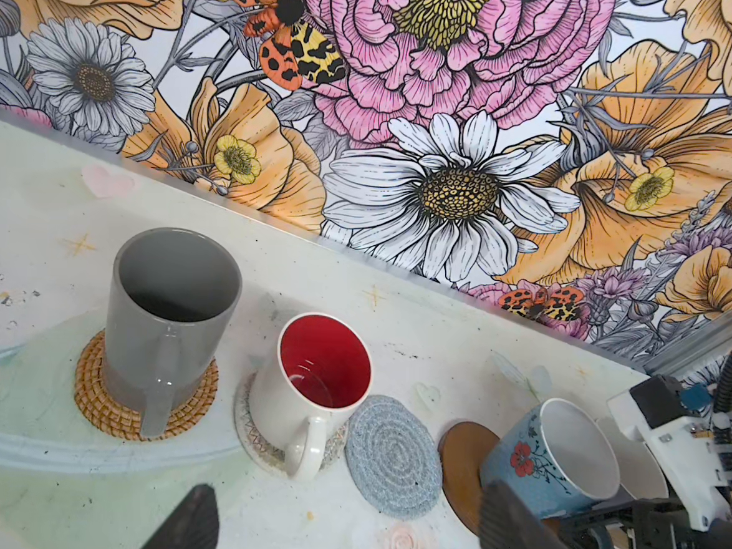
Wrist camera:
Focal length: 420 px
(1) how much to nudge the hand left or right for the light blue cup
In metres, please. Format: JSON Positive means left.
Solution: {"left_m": -0.162}
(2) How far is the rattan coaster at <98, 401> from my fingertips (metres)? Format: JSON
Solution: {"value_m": 0.295}
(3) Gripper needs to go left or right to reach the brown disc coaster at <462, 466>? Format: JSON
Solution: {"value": "right"}
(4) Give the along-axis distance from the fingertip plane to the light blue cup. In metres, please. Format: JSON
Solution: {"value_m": 0.177}
